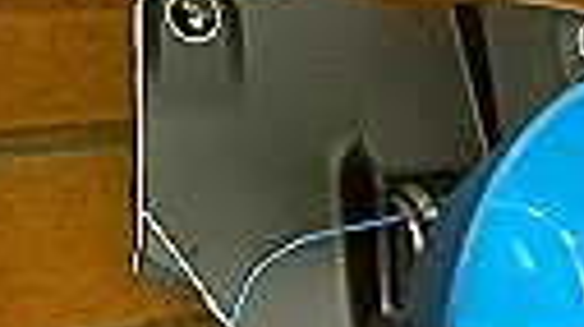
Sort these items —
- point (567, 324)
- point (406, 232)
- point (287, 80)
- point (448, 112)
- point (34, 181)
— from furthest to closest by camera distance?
point (34, 181), point (448, 112), point (287, 80), point (406, 232), point (567, 324)

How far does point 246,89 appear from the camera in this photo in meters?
0.434

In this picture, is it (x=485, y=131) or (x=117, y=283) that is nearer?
(x=485, y=131)

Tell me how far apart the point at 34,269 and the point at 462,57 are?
69.8 cm

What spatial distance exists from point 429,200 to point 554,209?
0.621ft

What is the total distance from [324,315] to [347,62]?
272 millimetres

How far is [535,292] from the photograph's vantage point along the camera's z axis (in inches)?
6.88

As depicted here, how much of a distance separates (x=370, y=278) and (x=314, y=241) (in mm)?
65

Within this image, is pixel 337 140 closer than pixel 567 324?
No

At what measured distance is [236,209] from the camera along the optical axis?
414 millimetres

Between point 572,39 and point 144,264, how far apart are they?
0.614 m

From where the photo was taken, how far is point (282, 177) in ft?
1.393

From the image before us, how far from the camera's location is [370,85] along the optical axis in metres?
0.485

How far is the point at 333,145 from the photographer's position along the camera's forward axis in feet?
1.434

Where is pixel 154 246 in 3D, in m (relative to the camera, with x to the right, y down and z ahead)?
(-0.125, 0.075, 0.394)

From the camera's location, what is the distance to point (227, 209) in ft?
1.353

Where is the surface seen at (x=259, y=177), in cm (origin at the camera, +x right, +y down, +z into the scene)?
(-3.2, 1.4, 42.2)

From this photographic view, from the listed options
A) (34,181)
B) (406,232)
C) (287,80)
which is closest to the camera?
(406,232)

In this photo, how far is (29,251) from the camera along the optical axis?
66.4 cm

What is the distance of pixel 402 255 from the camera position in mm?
382

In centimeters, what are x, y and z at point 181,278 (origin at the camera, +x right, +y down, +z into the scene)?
(-10.2, 10.8, 40.3)

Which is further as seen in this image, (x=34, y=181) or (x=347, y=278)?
(x=34, y=181)

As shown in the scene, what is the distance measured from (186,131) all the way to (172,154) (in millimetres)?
26
